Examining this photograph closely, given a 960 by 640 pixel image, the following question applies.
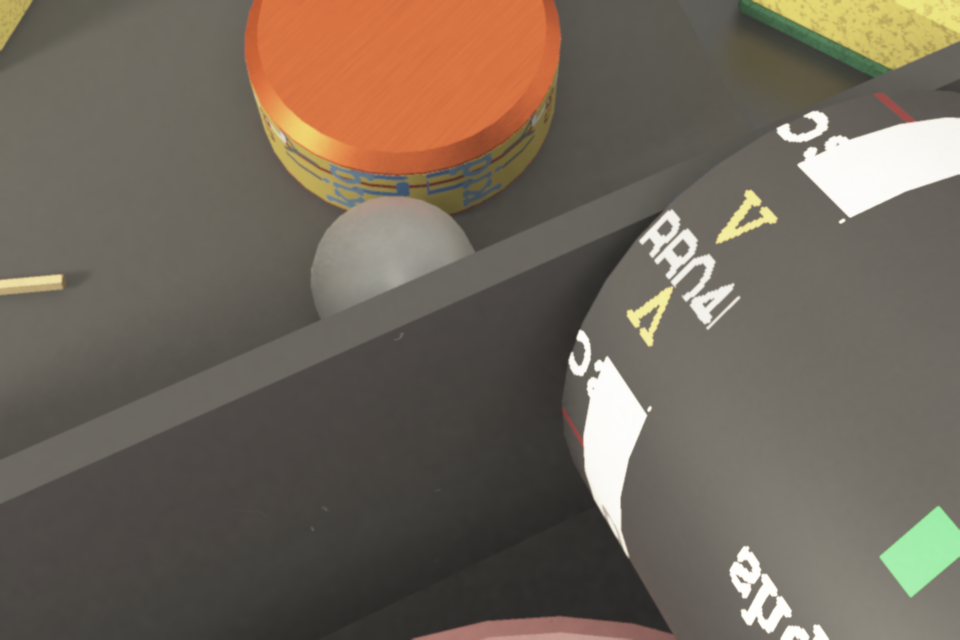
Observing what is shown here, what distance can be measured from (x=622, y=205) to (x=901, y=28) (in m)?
0.22

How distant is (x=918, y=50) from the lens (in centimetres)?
35.5

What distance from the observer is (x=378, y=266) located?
30.5 centimetres

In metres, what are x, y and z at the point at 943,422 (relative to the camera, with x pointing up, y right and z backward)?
(-0.010, 0.046, -0.126)

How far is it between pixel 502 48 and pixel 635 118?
0.05 m

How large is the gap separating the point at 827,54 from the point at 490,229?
0.380 ft

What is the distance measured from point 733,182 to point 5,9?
0.28 metres

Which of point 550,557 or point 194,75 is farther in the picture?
point 194,75

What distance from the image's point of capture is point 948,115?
159 mm

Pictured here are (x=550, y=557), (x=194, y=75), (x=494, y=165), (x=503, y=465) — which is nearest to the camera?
(x=503, y=465)

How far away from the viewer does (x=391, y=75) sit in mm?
334

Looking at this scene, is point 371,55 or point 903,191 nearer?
point 903,191

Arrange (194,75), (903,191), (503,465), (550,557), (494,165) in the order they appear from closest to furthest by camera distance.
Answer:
(903,191), (503,465), (550,557), (494,165), (194,75)

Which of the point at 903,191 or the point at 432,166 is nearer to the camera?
the point at 903,191

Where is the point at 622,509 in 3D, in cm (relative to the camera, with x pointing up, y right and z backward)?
(-2.4, 1.8, -16.5)

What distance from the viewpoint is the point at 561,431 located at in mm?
244

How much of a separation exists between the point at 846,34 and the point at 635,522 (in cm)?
24.7

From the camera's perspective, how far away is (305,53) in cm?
33.6

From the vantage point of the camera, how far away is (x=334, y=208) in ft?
1.18

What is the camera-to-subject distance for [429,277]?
164mm

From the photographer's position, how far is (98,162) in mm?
364

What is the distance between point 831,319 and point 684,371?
19 millimetres

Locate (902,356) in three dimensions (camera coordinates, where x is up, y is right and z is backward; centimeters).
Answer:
(-0.4, 4.4, -13.2)
